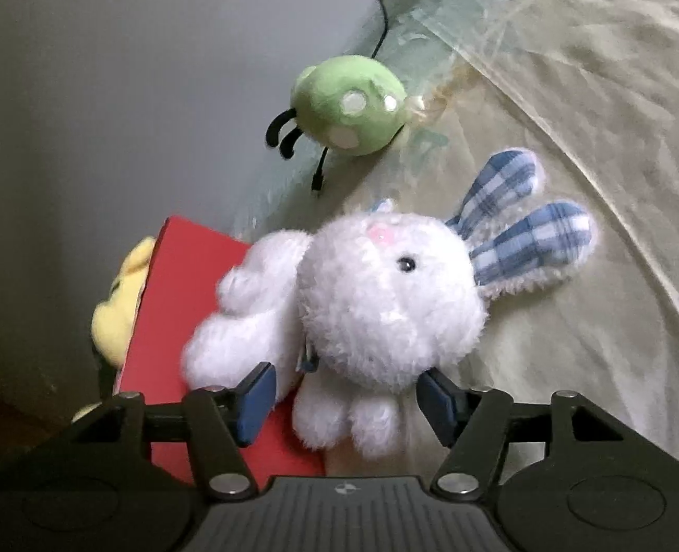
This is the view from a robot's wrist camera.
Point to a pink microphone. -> I don't see any pink microphone in this image.
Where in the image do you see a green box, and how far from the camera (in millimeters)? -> I can't tell, because I don't see any green box.
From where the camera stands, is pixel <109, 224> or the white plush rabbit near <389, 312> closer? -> the white plush rabbit near <389, 312>
